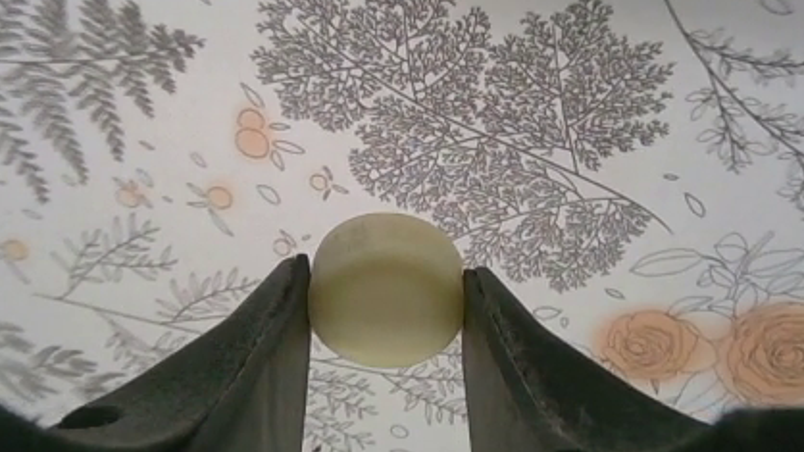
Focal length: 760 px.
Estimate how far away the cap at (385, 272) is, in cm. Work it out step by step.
Actual span ≈ 3.1 cm
Edges: (385, 212), (385, 368)
Apparent span = 368 − 212 = 156 px
Distance = focal length × actual span / apparent span = 760 × 3.1 / 156 = 15.1 cm
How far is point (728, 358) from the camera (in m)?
0.24
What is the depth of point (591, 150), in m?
0.22
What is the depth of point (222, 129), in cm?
24.1
